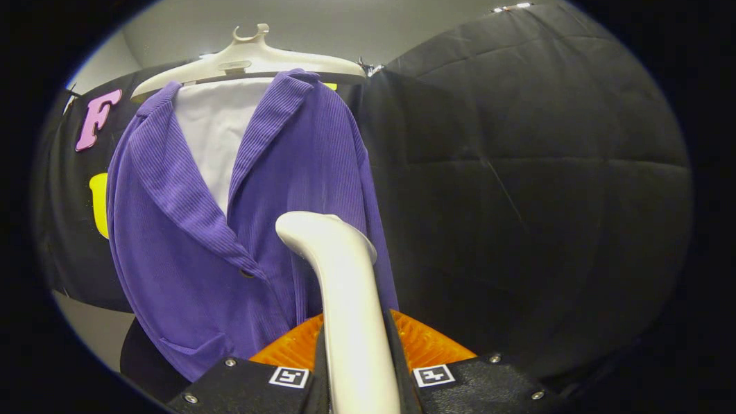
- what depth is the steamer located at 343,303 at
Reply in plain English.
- I'd say 4.4 in.
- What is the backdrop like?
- It is a dark, creased fabric curtain with a pale wall or ceiling above it.
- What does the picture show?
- A gripper with orange fingers holds a white handheld device in front of a purple corduroy jacket on a white hanger, with black fabric behind.
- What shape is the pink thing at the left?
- It is shaped like the letter F.
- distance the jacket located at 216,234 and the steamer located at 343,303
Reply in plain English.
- approx 5.7 in
